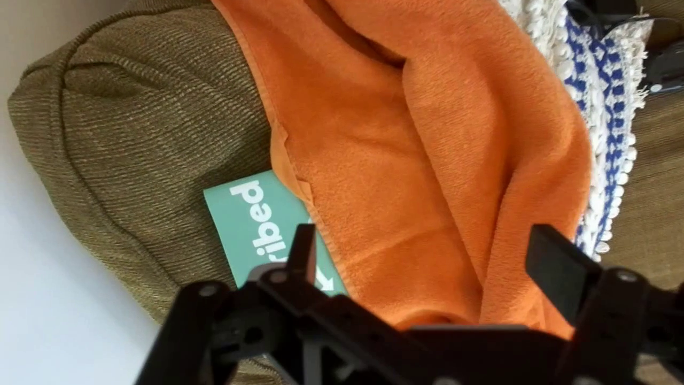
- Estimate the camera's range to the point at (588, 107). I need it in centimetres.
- Roughly 45.6 centimetres
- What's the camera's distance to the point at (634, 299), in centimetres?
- Roughly 10.1 centimetres
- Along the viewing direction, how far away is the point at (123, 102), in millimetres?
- Roughly 297 millimetres
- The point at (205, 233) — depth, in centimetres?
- Roughly 34.9 centimetres
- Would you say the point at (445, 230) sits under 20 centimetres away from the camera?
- No
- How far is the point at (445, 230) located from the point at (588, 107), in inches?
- Roughly 10.6 inches
